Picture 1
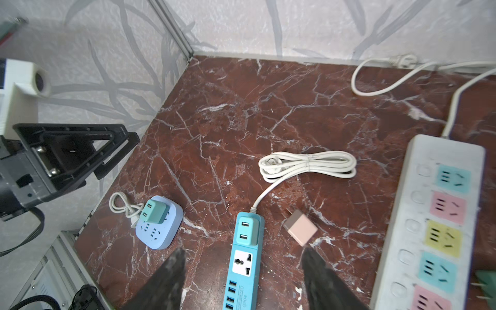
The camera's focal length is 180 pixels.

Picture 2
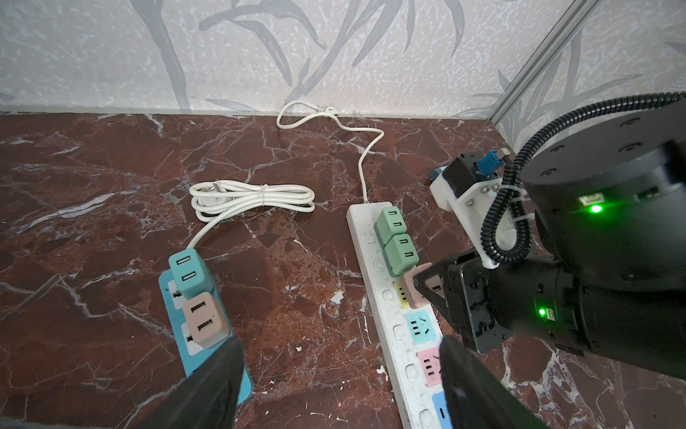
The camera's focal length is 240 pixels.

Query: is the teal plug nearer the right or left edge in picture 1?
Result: left
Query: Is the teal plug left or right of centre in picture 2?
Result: left
